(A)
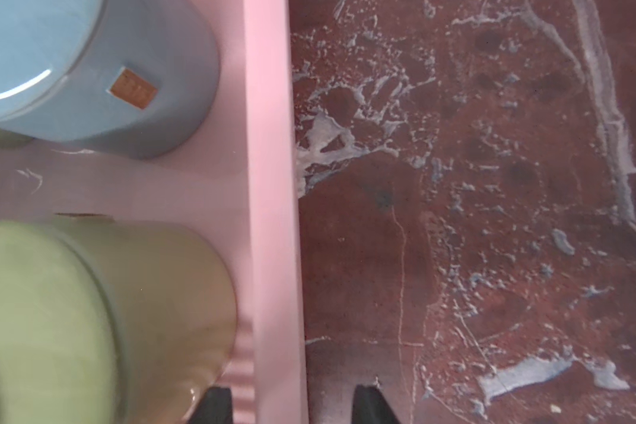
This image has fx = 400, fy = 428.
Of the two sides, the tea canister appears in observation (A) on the left.
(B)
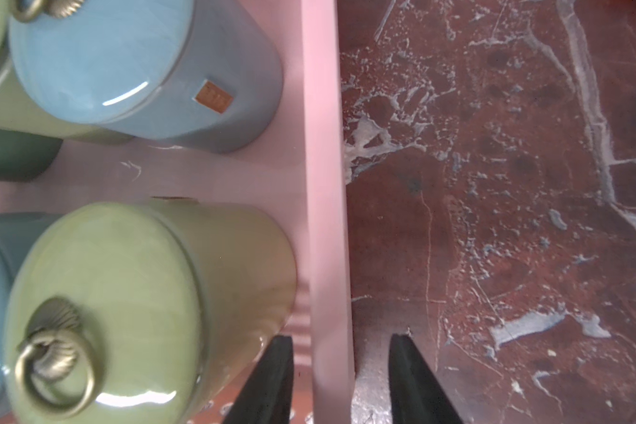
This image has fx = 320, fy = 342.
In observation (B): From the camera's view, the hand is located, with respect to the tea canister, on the right.
